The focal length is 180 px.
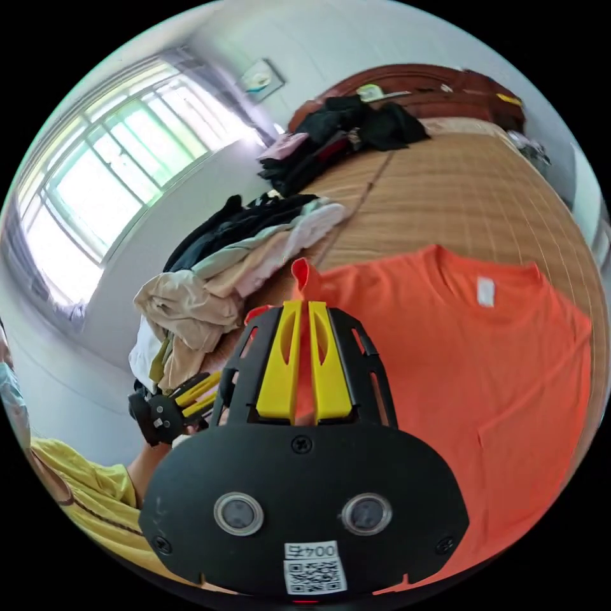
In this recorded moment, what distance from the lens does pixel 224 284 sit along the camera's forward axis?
43.2cm

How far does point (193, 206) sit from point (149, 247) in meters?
0.587

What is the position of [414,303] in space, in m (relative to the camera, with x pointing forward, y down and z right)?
(0.261, -0.010, 0.180)

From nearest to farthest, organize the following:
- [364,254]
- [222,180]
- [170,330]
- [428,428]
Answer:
[428,428], [364,254], [170,330], [222,180]

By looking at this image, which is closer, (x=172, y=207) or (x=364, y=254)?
(x=364, y=254)

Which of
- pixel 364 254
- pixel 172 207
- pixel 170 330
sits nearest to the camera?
pixel 364 254

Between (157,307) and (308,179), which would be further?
(308,179)

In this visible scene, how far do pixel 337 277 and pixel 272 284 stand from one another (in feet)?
0.700

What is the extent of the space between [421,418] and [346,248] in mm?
382

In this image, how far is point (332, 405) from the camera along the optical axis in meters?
0.061

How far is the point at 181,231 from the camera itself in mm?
1383

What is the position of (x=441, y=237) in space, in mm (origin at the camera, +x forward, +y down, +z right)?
(294, -154, 290)

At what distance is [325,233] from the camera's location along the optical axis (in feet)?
1.628

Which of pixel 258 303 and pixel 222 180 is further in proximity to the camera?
pixel 222 180

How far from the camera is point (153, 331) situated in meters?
0.456

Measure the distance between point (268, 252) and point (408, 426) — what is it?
48.6cm

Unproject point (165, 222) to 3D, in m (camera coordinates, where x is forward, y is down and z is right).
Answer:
(1.254, -0.828, -1.317)

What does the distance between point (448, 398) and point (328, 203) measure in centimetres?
66.0

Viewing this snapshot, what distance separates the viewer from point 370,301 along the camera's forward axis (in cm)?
30.6

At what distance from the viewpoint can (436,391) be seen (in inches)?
7.15

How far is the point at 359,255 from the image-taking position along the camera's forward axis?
0.384 m

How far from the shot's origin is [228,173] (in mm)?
1498

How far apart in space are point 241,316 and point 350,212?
45.6cm
